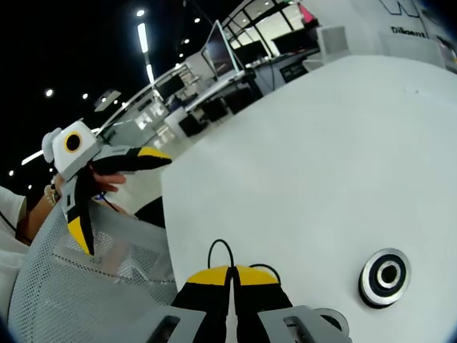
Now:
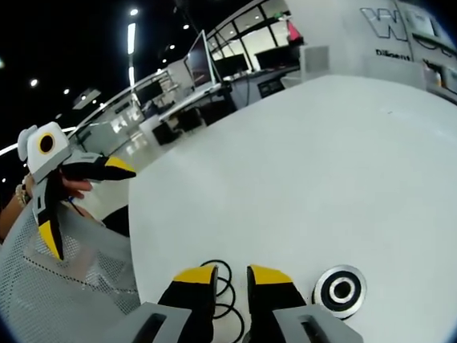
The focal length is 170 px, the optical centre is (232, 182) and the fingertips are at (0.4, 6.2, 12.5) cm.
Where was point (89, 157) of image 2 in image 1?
[120, 149]
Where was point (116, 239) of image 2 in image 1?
[151, 231]
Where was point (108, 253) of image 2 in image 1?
[143, 245]
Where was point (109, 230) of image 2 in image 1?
[143, 223]
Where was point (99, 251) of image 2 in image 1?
[133, 244]
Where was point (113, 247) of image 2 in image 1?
[148, 238]
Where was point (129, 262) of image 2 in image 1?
[165, 253]
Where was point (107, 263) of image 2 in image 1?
[141, 256]
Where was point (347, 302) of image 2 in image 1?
[393, 287]
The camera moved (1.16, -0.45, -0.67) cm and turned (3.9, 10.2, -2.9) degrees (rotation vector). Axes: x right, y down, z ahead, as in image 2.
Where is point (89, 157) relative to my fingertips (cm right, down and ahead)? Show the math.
Same point in image 1: (120, 149)
Lens distortion: too large to triangulate
Depth ≈ 17.6 cm
Right of the camera ≈ -20.4 cm
Down from the camera ≈ -3.6 cm
Offset = (right, down, depth) - fingertips = (-20.4, -3.6, 17.6) - (0.4, 6.2, 12.5) = (-20.8, -9.8, 5.1) cm
If I closed now, would that point be between the fingertips? no
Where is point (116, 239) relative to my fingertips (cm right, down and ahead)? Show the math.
Same point in image 1: (151, 231)
Lens distortion: too large to triangulate
Depth ≈ 23.3 cm
Right of the camera ≈ -20.1 cm
Down from the camera ≈ 10.0 cm
Offset = (right, down, depth) - fingertips = (-20.1, 10.0, 23.3) - (0.4, 6.2, 12.5) = (-20.5, 3.8, 10.8) cm
If I closed now, would that point be between the fingertips? no
